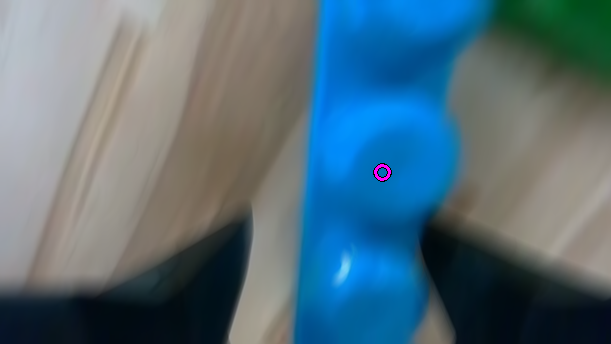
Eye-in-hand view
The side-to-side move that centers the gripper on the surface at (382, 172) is 0.8cm to the right.
